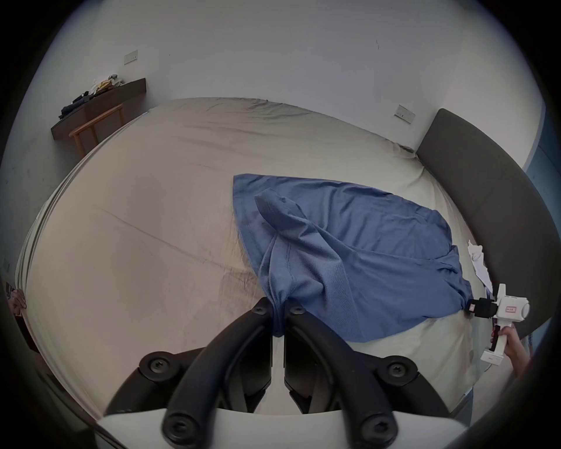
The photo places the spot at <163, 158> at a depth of 0.363 m.
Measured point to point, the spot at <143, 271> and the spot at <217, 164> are 0.291 m apart.
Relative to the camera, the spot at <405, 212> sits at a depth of 0.396 m.
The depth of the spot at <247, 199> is 0.311 m.
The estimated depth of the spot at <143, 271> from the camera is 0.193 m.
